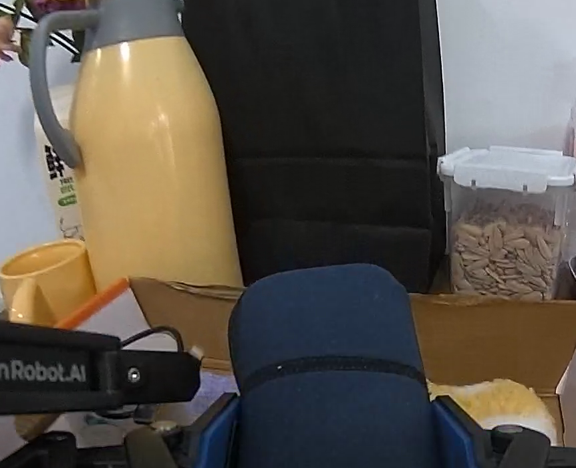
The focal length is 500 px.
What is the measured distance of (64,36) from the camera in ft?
1.70

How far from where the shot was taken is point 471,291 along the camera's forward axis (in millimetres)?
422

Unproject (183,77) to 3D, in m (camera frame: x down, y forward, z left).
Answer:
(-0.129, 0.389, 0.087)

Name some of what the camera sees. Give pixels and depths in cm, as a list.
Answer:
- fluffy yellow cloth (498, 400): 20.0 cm
- rounded navy fabric pouch (331, 393): 12.5 cm

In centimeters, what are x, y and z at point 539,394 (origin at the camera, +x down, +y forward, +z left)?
(10.2, 28.0, -16.2)

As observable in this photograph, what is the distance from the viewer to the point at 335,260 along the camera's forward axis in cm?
48.1

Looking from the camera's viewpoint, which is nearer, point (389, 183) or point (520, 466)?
point (520, 466)

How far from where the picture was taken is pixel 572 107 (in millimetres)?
431

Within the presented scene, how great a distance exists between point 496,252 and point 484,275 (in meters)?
0.03

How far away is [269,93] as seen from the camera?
18.56 inches

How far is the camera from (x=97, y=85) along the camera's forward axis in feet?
1.21

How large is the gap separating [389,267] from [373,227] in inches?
1.60

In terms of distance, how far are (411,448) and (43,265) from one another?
456 mm

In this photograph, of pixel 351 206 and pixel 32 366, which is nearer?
pixel 32 366

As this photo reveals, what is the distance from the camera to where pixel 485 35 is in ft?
1.51

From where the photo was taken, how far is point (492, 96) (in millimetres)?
479

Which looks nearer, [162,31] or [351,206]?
[162,31]

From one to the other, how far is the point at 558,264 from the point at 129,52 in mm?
395
